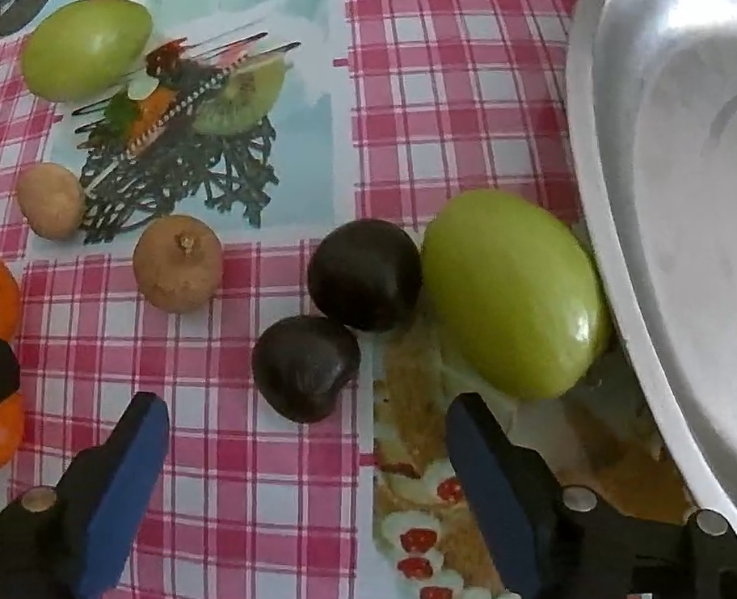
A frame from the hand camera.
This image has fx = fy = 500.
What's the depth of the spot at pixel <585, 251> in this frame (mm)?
102 mm.
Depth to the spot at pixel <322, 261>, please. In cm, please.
12.0 cm.
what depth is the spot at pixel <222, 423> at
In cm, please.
13.2 cm.
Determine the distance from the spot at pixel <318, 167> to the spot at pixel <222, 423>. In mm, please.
81 mm.
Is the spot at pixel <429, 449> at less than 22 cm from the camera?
Yes.
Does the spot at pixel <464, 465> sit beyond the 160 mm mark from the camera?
No.
